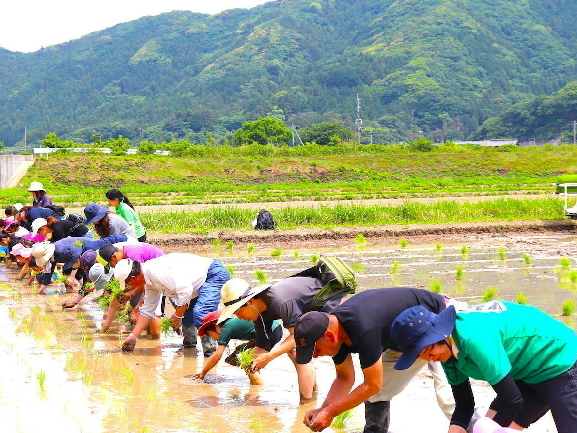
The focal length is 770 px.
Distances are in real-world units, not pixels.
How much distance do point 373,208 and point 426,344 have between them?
1513 cm

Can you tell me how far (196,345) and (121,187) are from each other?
3287cm

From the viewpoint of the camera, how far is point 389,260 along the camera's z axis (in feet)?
40.5

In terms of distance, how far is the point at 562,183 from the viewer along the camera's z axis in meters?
19.2

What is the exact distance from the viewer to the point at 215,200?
1043 inches

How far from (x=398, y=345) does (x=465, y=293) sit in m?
5.68

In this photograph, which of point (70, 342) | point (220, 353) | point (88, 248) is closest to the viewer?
point (220, 353)

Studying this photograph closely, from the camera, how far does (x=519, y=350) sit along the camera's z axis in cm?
328

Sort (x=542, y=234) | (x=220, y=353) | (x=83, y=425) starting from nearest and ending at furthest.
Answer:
(x=83, y=425) < (x=220, y=353) < (x=542, y=234)

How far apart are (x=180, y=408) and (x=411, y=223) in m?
12.3

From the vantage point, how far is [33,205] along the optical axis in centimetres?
1214

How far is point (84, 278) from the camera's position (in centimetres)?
919

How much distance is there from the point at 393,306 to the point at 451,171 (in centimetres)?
4381

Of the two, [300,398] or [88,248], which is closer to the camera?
[300,398]

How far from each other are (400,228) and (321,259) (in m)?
11.2

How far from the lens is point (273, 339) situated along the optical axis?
5.66 meters

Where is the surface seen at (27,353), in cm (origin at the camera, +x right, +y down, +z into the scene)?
(-227, 119, 666)

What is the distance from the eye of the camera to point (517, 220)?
17.2 meters

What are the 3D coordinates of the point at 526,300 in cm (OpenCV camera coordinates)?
(257, 91, 837)

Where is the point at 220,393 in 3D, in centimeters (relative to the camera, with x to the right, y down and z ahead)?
(-49, 127, 553)

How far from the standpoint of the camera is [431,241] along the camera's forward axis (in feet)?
49.6

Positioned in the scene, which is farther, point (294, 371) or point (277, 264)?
point (277, 264)

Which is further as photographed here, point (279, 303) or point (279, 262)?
point (279, 262)
